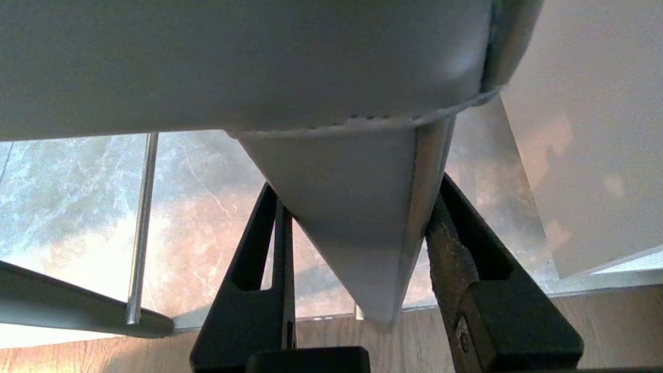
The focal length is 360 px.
pixel (x=78, y=303) depth value ... 38 centimeters.
distance camera to pixel (x=103, y=155) ... 70 centimeters.
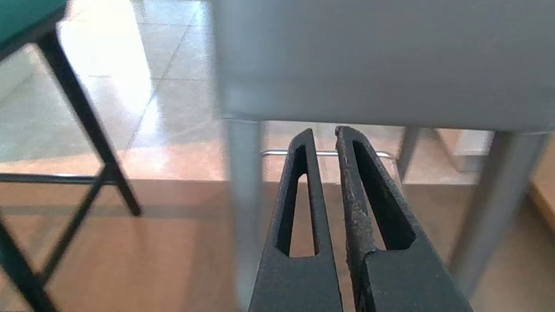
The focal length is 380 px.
pixel (x=97, y=97) depth value ... 144 centimeters.
distance camera to pixel (x=522, y=142) ... 42 centimeters.
